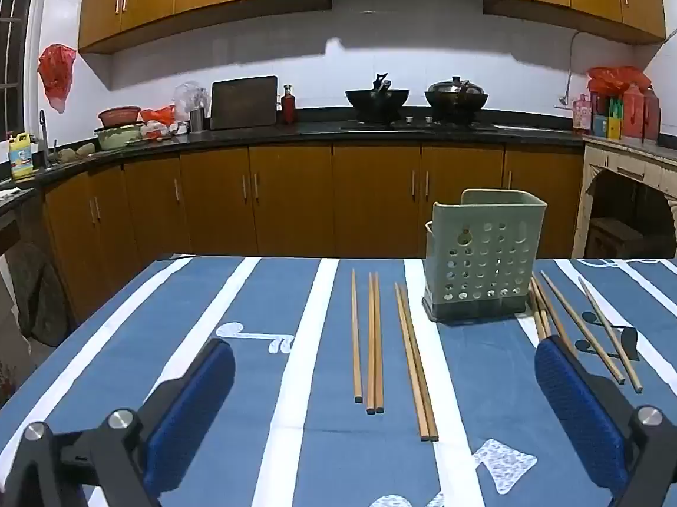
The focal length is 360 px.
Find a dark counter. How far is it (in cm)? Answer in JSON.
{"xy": [329, 131], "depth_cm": 151.3}
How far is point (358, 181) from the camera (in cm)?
154.5
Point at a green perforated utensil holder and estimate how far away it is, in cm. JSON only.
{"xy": [482, 258], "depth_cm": 39.5}
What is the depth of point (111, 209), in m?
1.397
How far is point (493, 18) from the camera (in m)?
1.777
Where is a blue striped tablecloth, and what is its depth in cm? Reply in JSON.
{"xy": [300, 475], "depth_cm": 21.7}
